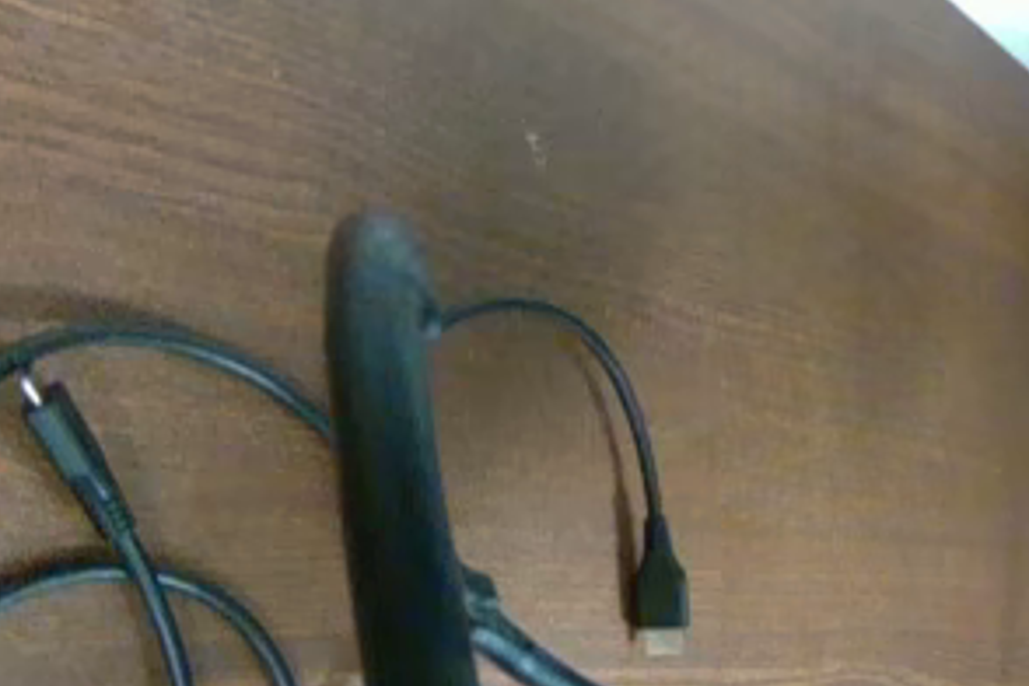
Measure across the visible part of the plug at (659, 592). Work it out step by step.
True span ~ 5.6 cm
Opposite edges: (659, 516), (659, 656)
Span in the image = 656 - 516 = 140 px
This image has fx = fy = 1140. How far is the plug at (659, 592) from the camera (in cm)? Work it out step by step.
Distance = focal length * true span / span in the image = 1140 * 5.6 / 140 = 45.6 cm
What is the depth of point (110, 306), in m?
0.29
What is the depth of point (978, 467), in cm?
69.7
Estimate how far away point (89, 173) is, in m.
0.29
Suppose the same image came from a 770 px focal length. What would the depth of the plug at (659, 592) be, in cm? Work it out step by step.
Distance = focal length * true span / span in the image = 770 * 5.6 / 140 = 30.8 cm
